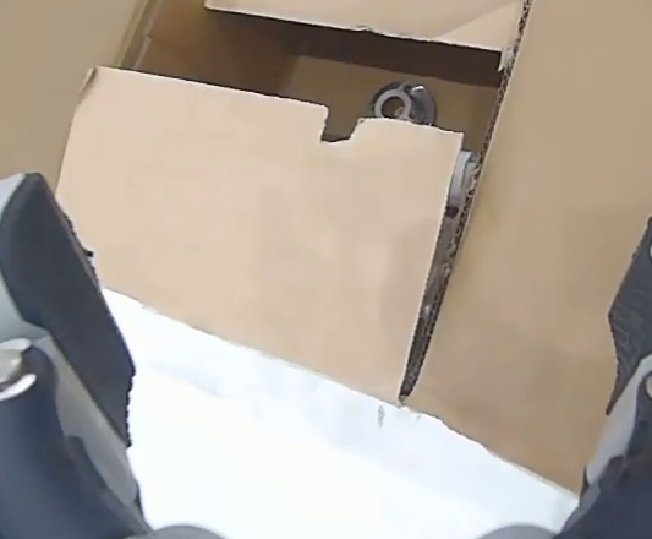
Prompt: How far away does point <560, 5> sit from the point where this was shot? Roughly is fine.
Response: It's roughly 0.25 m from the lens.

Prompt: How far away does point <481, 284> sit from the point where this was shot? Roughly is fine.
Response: It's roughly 0.24 m from the lens.

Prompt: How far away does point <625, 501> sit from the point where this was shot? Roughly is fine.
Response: It's roughly 0.07 m from the lens.

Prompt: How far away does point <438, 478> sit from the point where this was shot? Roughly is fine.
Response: It's roughly 0.40 m from the lens.

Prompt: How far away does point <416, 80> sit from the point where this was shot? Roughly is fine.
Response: It's roughly 0.45 m from the lens.

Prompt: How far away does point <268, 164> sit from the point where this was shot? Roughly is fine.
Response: It's roughly 0.29 m from the lens.

